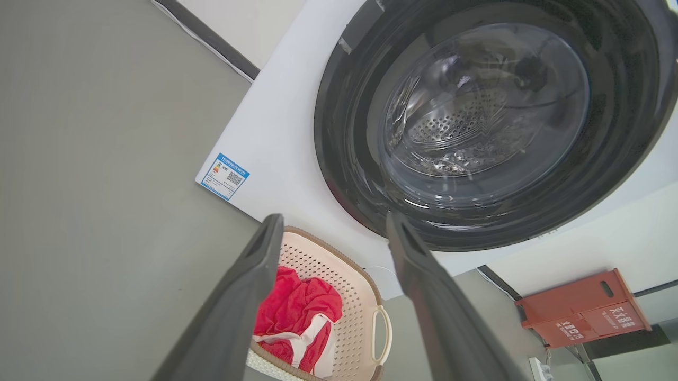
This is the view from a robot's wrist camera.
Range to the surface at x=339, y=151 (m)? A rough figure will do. 0.47 m
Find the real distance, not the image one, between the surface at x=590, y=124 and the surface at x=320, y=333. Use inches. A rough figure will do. 23 in
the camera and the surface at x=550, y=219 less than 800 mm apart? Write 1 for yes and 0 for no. 1
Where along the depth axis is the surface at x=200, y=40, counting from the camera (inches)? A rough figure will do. 33 in
